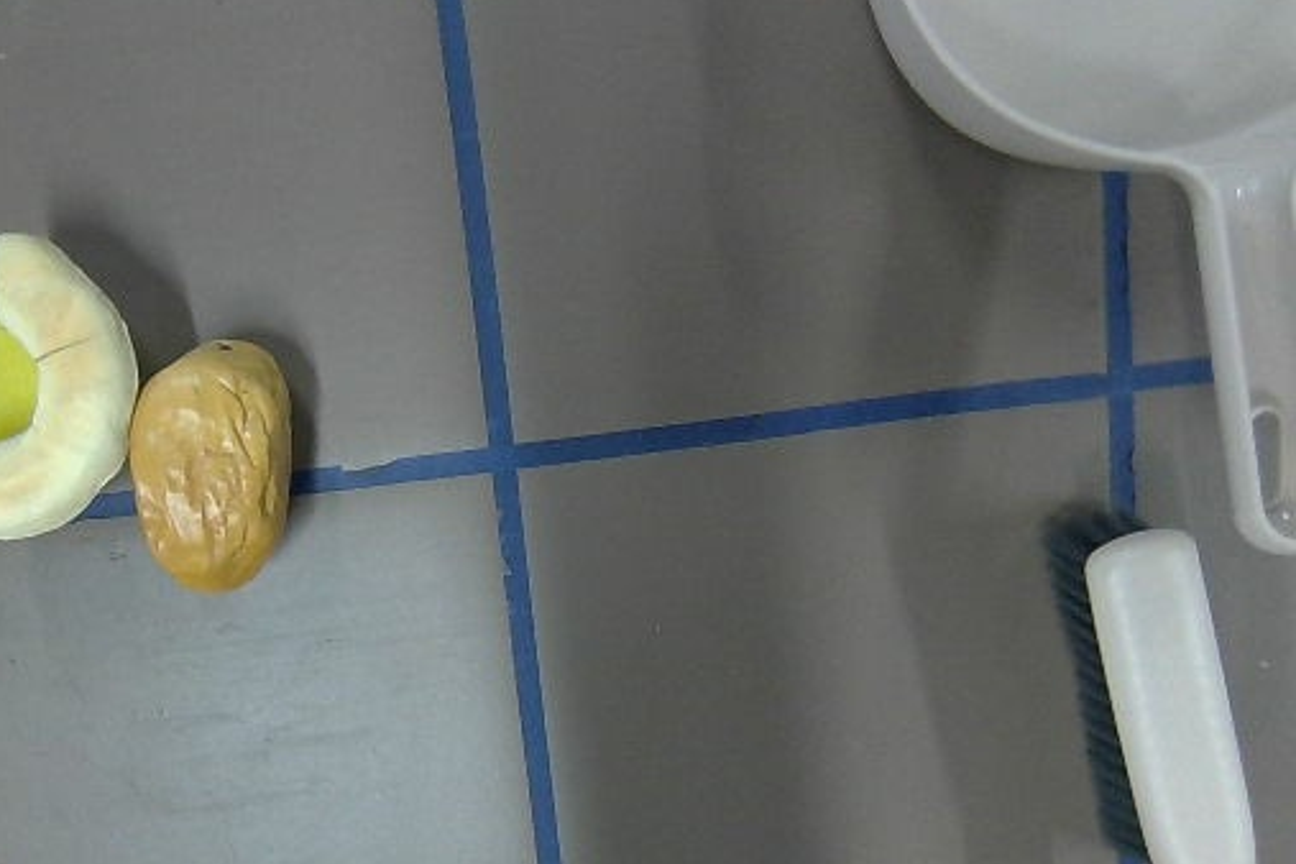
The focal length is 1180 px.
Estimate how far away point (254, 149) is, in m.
0.442
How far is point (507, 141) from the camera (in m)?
0.440
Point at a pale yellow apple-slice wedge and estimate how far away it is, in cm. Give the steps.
Pixel: (26, 484)
Endpoints: (21, 538), (73, 265)
Apparent size = sqrt((73 - 21)^2 + (538 - 265)^2) = 278 px
Real size: about 9.5 cm
Distance = focal length * real size / apparent size = 1180 * 9.5 / 278 = 40.3 cm
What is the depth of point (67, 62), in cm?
43.8
